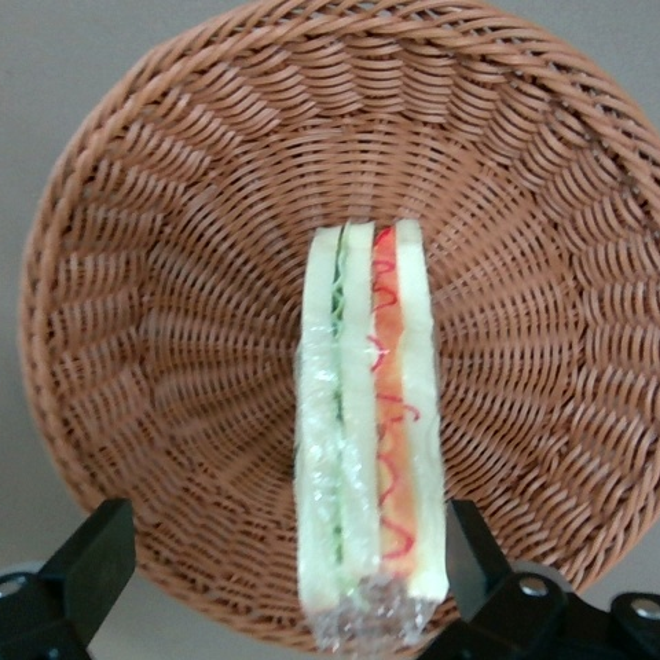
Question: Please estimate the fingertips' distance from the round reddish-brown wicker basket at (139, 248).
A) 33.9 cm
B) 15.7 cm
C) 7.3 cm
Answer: B)

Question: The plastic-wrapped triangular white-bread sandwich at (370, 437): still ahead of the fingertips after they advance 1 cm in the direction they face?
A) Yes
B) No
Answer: A)

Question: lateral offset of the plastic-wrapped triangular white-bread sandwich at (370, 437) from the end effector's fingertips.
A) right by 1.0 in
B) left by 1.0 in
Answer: A)

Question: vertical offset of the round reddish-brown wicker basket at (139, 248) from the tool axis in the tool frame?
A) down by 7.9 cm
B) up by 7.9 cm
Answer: B)

